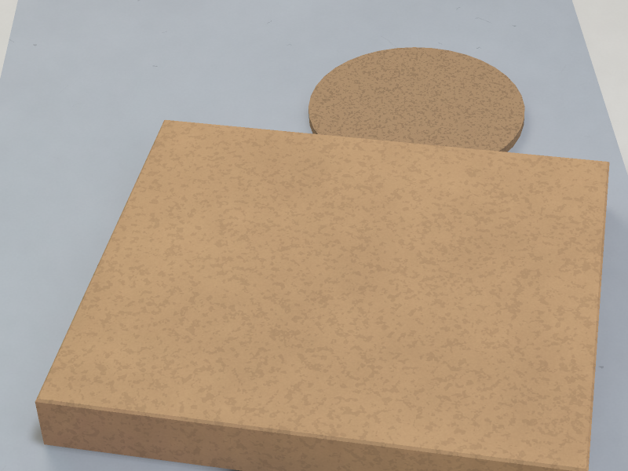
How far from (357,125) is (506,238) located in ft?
0.348

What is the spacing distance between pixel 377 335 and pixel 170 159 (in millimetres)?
122

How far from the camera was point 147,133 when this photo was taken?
1.985ft

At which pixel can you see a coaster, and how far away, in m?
(419, 100), 0.611 m

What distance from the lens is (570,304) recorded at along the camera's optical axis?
1.605 feet

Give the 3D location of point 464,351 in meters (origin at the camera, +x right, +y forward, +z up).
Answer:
(0.048, 0.474, -0.037)

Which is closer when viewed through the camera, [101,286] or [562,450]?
[562,450]

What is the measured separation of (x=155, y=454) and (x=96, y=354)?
1.49 inches

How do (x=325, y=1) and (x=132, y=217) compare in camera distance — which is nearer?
(x=132, y=217)

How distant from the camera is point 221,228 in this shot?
0.524 m

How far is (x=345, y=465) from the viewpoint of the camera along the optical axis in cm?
45.4

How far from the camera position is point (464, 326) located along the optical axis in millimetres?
483

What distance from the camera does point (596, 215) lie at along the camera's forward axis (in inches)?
20.64

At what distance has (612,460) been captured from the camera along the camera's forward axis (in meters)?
0.466

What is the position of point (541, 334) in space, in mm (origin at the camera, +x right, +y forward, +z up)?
(73, 479, -32)

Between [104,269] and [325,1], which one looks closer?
[104,269]

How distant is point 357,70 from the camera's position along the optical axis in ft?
2.063

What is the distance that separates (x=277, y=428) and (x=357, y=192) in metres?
0.117
